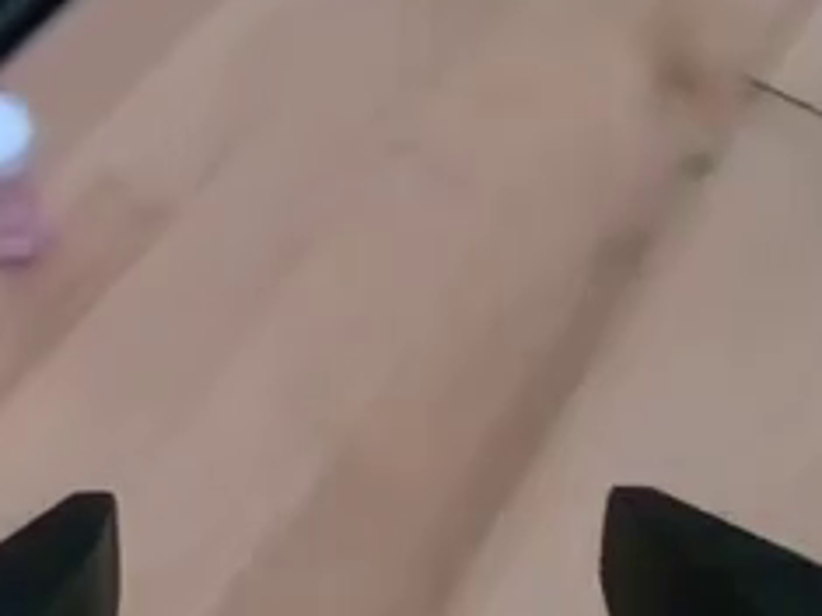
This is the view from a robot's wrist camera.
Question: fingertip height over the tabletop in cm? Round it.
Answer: 23

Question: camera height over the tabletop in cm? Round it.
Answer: 33

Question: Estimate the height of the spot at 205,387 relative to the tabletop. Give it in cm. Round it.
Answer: 0

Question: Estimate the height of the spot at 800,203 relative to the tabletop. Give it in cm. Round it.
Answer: 4

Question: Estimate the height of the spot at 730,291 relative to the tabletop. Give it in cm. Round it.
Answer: 4

